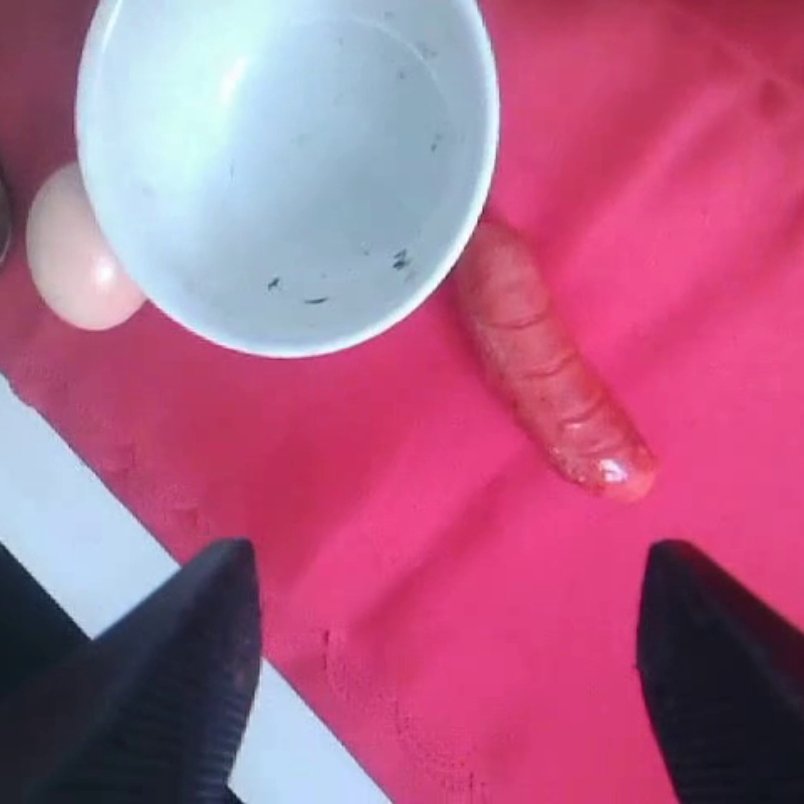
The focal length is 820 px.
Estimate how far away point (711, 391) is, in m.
0.248
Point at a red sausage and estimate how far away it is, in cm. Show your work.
Pixel: (568, 409)
Opposite edges: (504, 394), (578, 350)
Size in the image = sqrt((578 - 504)**2 + (394 - 350)**2) = 86 px
Actual size ~ 2.5 cm
Depth = focal length * actual size / size in the image = 820 * 2.5 / 86 = 23.8 cm
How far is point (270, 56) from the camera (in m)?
0.266
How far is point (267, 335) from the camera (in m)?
0.238
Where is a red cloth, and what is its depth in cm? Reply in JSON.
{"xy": [742, 183], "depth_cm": 23.8}
